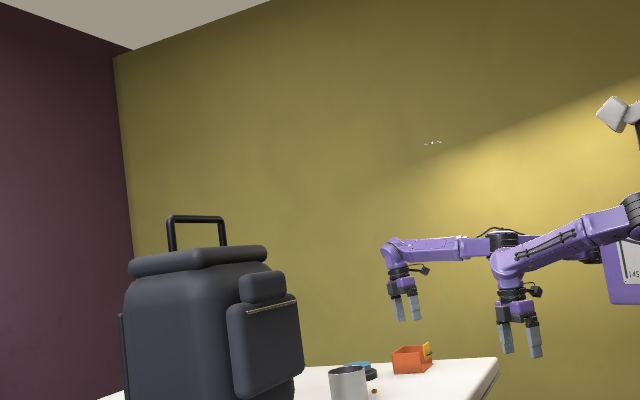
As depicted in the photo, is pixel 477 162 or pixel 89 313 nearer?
pixel 477 162

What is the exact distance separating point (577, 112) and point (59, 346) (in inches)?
101.56

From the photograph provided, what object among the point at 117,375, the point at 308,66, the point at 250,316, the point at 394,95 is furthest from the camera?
the point at 117,375

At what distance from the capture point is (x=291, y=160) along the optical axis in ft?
9.633

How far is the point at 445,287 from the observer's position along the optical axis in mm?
2584

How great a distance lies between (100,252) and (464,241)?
2.162 metres

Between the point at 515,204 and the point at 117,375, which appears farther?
the point at 117,375

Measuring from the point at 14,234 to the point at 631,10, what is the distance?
111.25 inches

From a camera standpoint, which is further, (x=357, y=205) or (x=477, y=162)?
(x=357, y=205)

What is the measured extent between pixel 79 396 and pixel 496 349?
6.569 feet

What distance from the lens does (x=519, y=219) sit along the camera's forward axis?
8.065 feet

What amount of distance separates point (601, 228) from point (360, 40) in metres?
1.794

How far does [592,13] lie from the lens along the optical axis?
7.742 feet

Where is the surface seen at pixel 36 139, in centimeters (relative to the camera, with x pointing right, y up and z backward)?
(-141.0, 30.1, -289.6)

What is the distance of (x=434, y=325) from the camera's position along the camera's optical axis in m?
2.601

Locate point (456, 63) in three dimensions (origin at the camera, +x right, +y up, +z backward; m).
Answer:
(0.607, 0.607, -2.591)

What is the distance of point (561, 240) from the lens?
130.7 cm

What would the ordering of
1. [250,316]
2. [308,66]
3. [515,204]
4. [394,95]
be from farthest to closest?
[308,66]
[394,95]
[515,204]
[250,316]

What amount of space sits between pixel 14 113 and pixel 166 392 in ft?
6.949

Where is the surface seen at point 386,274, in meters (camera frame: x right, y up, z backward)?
(0.309, -0.346, -2.704)

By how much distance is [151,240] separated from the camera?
3.310 metres

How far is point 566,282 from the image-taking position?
237.3 cm

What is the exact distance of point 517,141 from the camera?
8.106 ft
